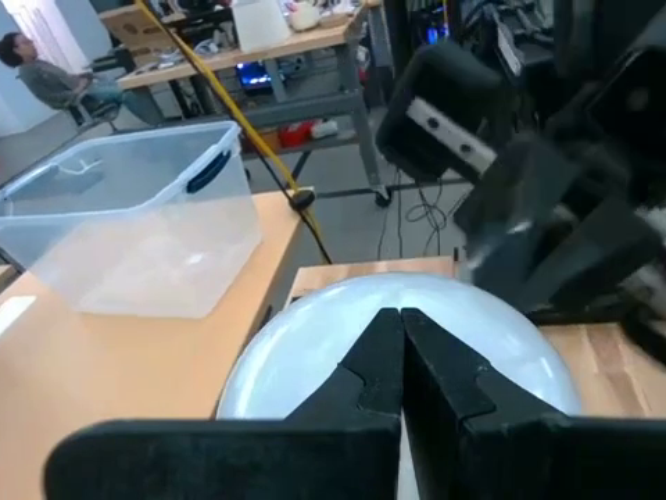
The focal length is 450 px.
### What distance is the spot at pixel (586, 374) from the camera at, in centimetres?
Approximately 59.8 centimetres.

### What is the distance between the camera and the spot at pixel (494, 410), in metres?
Estimated at 0.059 metres.

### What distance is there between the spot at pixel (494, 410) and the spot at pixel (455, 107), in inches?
Just about 6.9 inches.

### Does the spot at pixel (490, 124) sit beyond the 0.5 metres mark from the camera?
no

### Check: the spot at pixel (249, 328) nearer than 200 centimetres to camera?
yes

